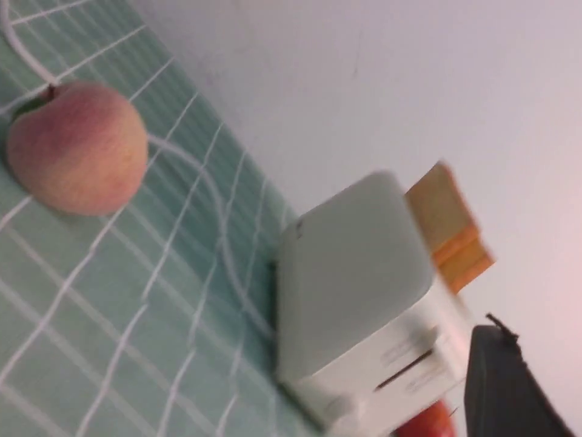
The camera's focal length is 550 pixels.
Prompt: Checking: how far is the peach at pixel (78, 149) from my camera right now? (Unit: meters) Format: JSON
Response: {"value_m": 0.301}

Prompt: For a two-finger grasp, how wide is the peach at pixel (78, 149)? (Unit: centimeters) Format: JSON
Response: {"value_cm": 7.6}

